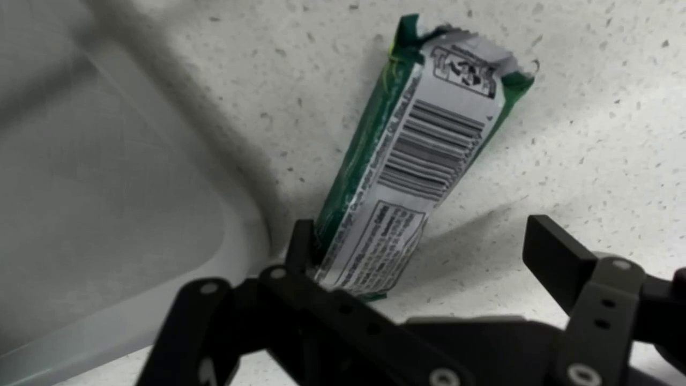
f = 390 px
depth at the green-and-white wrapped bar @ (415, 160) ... 12.9cm.
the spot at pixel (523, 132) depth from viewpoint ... 15.4cm.
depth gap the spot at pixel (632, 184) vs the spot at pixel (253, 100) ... 3.5cm.
